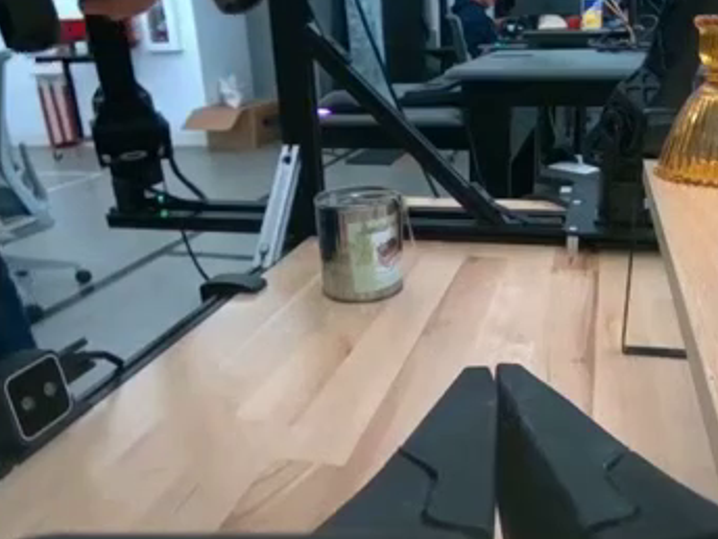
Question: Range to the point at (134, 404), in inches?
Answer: About 19.2 in.

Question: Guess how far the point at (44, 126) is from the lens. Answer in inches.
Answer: About 213.0 in.

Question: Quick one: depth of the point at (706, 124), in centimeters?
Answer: About 38.1 cm.

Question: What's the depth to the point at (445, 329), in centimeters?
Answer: About 55.9 cm.

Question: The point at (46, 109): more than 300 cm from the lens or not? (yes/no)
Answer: Yes.

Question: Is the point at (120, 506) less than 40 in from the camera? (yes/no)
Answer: Yes.

